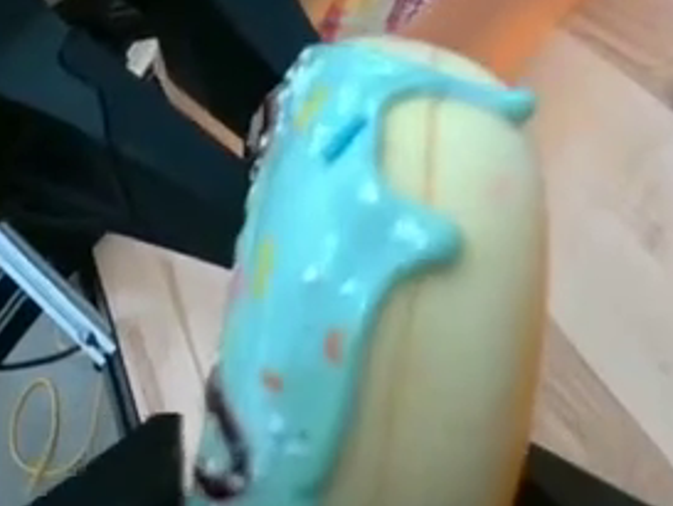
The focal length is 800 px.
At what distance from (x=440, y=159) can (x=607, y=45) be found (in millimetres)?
323

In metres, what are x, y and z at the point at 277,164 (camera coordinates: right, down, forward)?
(-0.006, -0.009, 0.081)

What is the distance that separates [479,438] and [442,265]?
16 mm

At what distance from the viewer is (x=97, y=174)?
12.4 cm

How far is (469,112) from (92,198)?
75mm

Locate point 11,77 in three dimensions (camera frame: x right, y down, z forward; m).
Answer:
(-0.048, -0.026, 0.115)

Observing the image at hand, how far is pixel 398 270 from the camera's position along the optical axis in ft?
0.234

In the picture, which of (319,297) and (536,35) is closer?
(319,297)

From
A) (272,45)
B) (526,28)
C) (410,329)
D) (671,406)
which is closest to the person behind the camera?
(410,329)

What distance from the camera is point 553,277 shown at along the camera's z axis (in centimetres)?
34.4

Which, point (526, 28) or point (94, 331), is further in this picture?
point (94, 331)

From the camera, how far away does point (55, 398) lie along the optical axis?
2158 mm

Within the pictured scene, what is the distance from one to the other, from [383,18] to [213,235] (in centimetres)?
36.2

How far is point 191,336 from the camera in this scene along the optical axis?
1.589ft

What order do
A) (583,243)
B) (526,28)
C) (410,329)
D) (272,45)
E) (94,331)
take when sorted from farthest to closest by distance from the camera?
1. (94,331)
2. (526,28)
3. (583,243)
4. (272,45)
5. (410,329)

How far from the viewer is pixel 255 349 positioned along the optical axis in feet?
0.247

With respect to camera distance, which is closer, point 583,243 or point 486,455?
point 486,455

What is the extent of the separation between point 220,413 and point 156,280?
18.35 inches

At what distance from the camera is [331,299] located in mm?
72

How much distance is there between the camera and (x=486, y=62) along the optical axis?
1.280 ft

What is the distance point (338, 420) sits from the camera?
0.071 meters

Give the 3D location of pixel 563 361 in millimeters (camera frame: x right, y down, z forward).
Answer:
(88, 43, 323)
